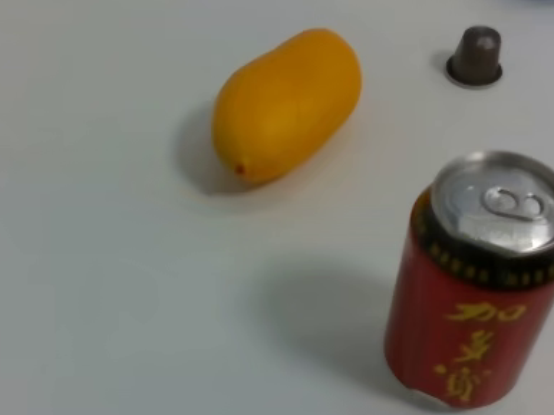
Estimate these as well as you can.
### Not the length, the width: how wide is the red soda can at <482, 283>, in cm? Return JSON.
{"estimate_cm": 6.4}

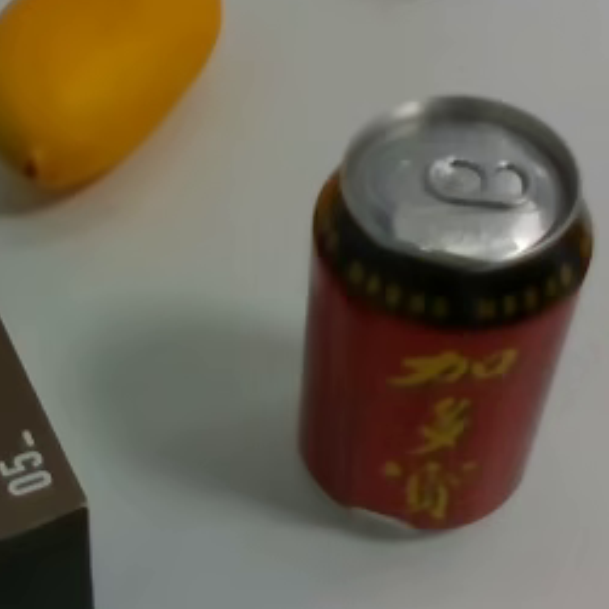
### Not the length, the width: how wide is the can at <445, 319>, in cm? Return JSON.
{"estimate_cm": 6.4}

